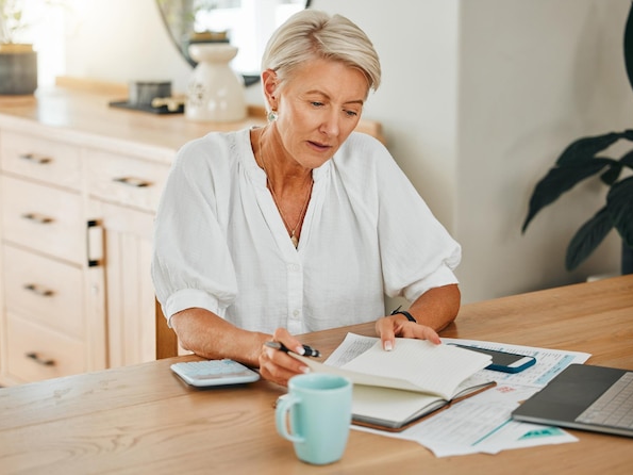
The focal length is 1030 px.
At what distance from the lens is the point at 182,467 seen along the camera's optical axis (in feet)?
4.01

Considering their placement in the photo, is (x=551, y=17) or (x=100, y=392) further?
(x=551, y=17)

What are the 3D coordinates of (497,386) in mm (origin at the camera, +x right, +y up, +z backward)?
(266, -218, -1510)

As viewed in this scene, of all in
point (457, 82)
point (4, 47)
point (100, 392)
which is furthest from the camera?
point (4, 47)

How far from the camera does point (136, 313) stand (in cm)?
311

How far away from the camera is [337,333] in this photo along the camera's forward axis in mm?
1762

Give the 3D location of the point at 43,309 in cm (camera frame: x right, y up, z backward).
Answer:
(-92, -24, -344)

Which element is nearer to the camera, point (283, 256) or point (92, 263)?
point (283, 256)

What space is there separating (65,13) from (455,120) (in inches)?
89.0

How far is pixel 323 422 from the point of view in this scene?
1196mm

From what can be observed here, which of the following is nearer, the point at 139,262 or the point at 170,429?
the point at 170,429

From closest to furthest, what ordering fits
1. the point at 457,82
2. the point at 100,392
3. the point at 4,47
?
the point at 100,392 < the point at 457,82 < the point at 4,47

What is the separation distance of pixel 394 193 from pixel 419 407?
705 millimetres

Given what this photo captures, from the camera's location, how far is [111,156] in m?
3.05

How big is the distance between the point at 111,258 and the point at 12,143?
630 millimetres

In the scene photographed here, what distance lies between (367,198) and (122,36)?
2.32 metres

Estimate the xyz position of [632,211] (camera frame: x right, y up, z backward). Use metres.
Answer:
(0.78, 0.06, -2.52)

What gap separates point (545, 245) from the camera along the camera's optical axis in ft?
9.73

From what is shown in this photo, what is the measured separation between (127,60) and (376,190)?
7.52ft

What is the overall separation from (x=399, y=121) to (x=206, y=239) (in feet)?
3.78

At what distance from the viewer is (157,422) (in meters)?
1.36

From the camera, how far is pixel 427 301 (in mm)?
1861

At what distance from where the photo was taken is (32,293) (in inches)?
136
